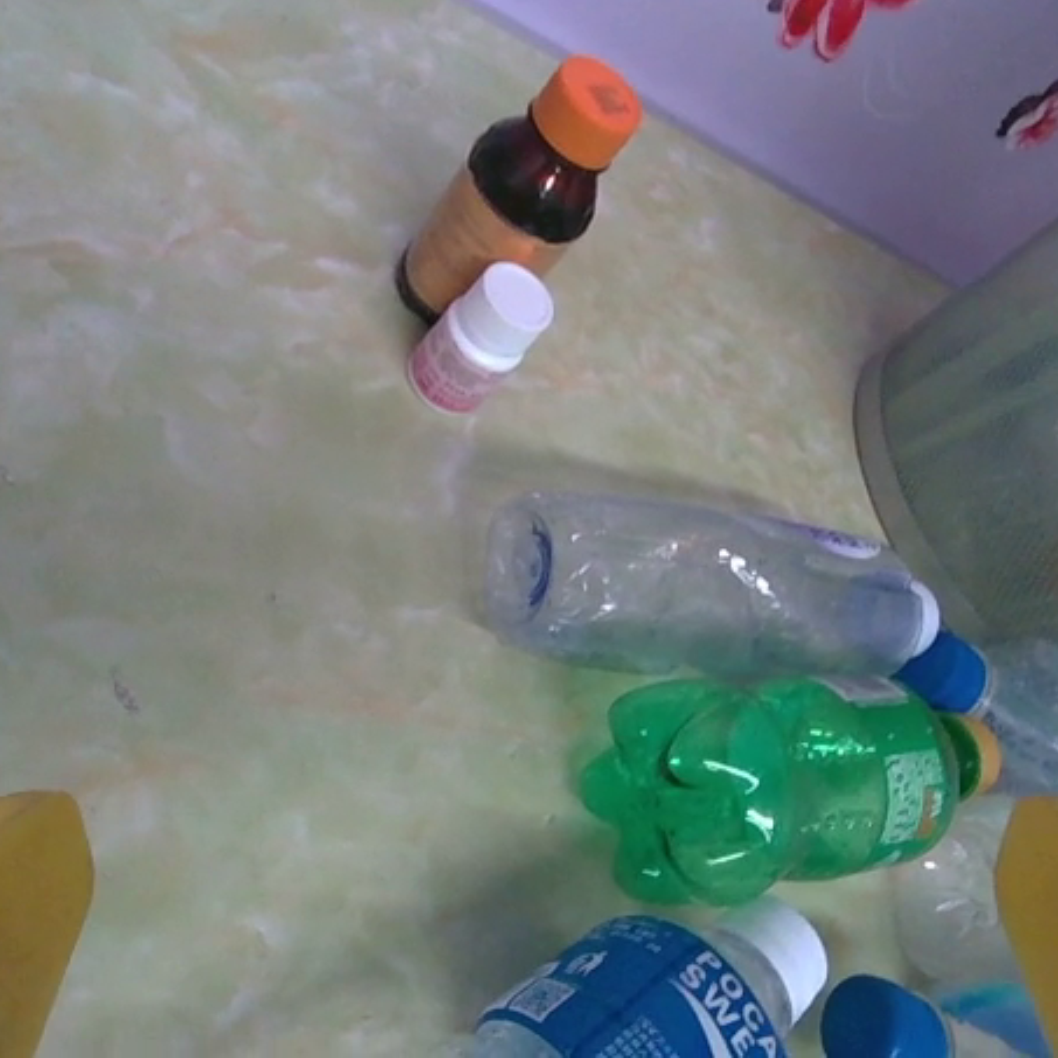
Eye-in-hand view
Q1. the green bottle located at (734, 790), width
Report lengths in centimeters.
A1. 5.5 cm

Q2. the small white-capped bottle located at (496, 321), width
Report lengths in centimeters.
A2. 2.8 cm

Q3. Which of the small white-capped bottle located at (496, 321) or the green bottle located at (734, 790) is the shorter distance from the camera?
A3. the green bottle

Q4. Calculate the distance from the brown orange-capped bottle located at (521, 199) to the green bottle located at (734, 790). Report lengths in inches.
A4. 7.0 in

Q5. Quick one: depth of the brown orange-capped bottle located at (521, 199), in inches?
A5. 10.8 in

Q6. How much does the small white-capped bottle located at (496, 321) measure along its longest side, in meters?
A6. 0.056 m

